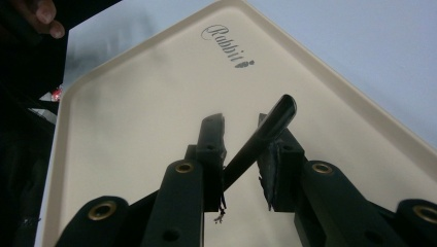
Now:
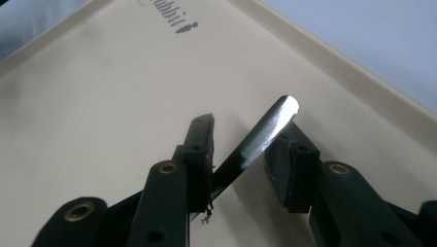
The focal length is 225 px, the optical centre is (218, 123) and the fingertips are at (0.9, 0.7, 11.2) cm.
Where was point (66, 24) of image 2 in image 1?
[140, 48]
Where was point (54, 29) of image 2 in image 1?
[130, 51]
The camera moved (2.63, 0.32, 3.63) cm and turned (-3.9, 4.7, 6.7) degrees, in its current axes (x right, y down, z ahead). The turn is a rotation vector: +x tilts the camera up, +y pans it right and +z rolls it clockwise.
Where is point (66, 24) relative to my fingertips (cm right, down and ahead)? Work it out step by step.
Match in image 1: (140, 48)
Lens distortion: small
Without the rotation = (140, 48) rotated by (3.9, -4.7, -6.7) degrees = (107, 39)
Disparity in x = 107 - 66 = 41 px
Pixels from centre = 107 - 218 = -111 px
Depth = (focal length * move right - pixels from centre * move ahead) / disparity = (225 * 2.63 - (-111) * 3.63) / 41 = (591.75 - (-402.93)) / 41 = 994.68 / 41 = 24.3 cm
Right of the camera: about -16.6 cm
Down from the camera: about -10.8 cm
Offset = (right, down, depth) - fingertips = (-16.6, -10.8, 24.3) - (0.9, 0.7, 11.2) = (-17.5, -11.5, 13.1) cm
Between the fingers? no
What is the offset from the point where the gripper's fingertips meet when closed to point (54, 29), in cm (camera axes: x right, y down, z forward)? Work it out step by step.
Match in image 1: (130, 51)
Lens distortion: small
Without the rotation = (130, 51) rotated by (3.9, -4.7, -6.7) degrees = (96, 43)
Disparity in x = 96 - 54 = 42 px
Pixels from centre = 96 - 218 = -122 px
Depth = (focal length * move right - pixels from centre * move ahead) / disparity = (225 * 2.63 - (-122) * 3.63) / 42 = (591.75 - (-442.86)) / 42 = 1034.61 / 42 = 24.6 cm
Right of the camera: about -18.2 cm
Down from the camera: about -10.4 cm
Offset = (right, down, depth) - fingertips = (-18.2, -10.4, 24.6) - (0.9, 0.7, 11.2) = (-19.1, -11.1, 13.4) cm
Between the fingers? no
